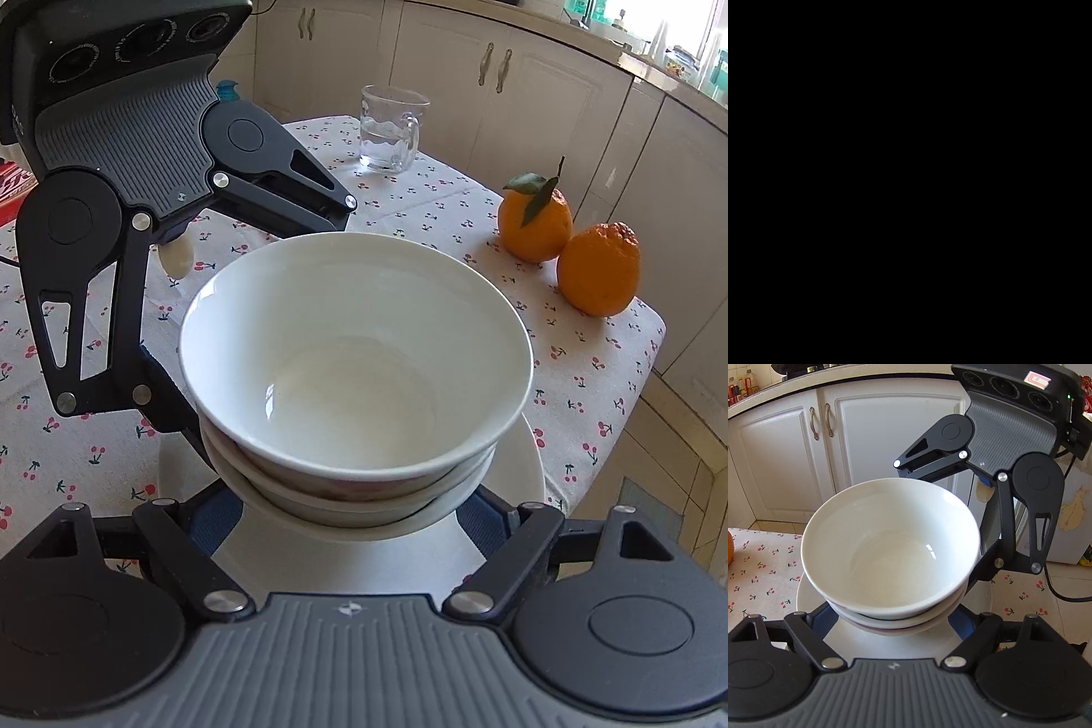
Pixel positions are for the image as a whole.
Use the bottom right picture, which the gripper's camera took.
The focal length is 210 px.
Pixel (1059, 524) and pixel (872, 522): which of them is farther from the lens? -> Pixel (1059, 524).
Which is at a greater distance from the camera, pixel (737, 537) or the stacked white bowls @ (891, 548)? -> Pixel (737, 537).
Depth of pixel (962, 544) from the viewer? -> 13.2 centimeters.
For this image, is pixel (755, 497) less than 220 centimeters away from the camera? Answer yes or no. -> Yes.
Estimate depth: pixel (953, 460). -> 16.2 centimeters.
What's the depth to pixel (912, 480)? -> 15.4 centimeters.
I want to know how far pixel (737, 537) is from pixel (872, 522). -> 32.5 centimeters.
